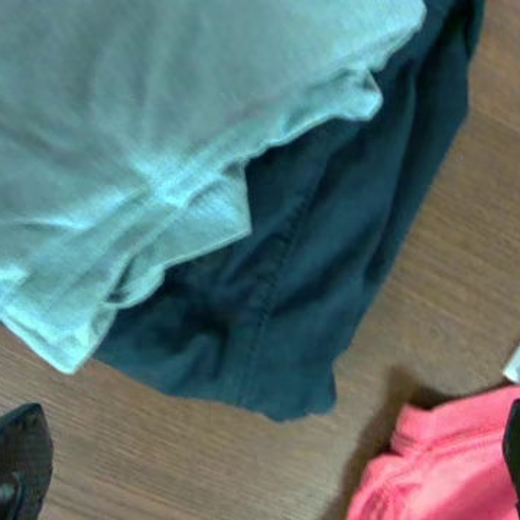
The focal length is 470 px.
what's the in-plane offset to the grey garment at column 44, row 129 from the tool tip's line
Reply in plain English. Needs 7.1 centimetres to the left and 4.6 centimetres up to point at the grey garment at column 44, row 129.
By how much, and which way, is the navy garment at column 237, row 337 off to the side of the gripper? Tell me briefly. Probably 1.7 centimetres to the left.
how far in front of the tool tip is the grey garment at column 44, row 129, along the approach
Answer in a sentence. It's 7.3 centimetres.
remaining fingertip advance to the navy garment at column 237, row 337? Tell me briefly. 8.8 centimetres ahead.
